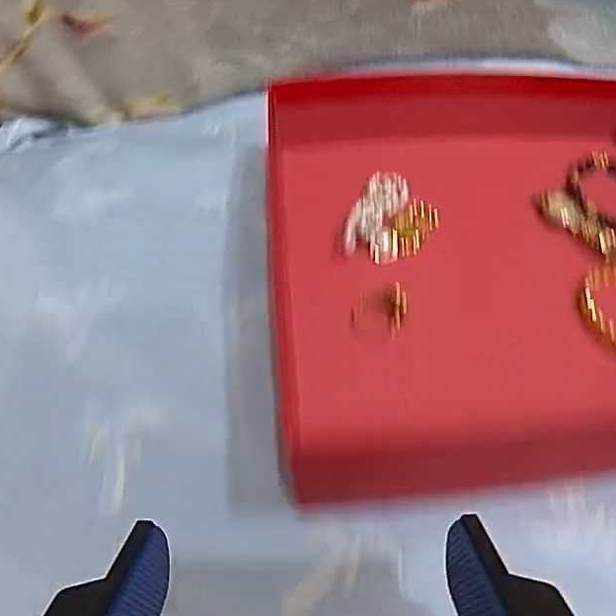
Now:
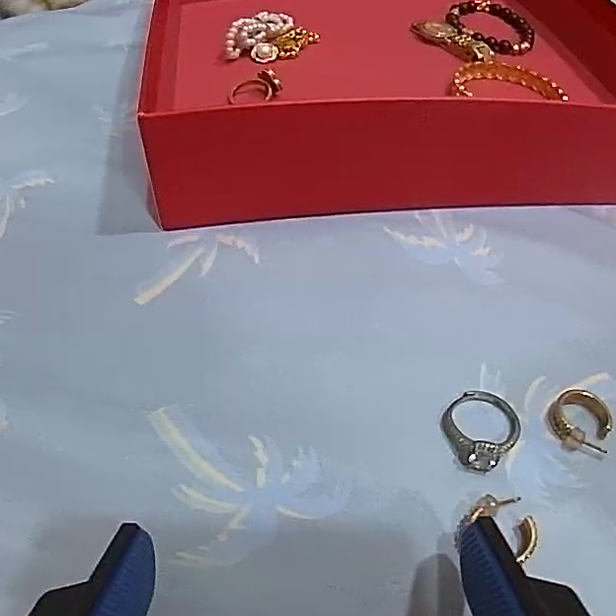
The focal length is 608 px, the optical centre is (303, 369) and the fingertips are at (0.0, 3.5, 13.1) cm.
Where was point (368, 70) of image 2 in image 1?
[493, 270]
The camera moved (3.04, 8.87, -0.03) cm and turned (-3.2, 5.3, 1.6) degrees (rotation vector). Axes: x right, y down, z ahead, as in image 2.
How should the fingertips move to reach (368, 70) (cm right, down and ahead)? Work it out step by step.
Match in image 1: (493, 270)
Lens distortion: too large to triangulate
Depth ≈ 28.5 cm
Right of the camera ≈ 3.3 cm
Down from the camera ≈ -15.4 cm
From the fingertips = (right, down, depth) − fingertips = (3.3, -15.4, 28.5) − (0.0, 3.5, 13.1) = (3.3, -18.9, 15.4) cm
Between the fingers? no
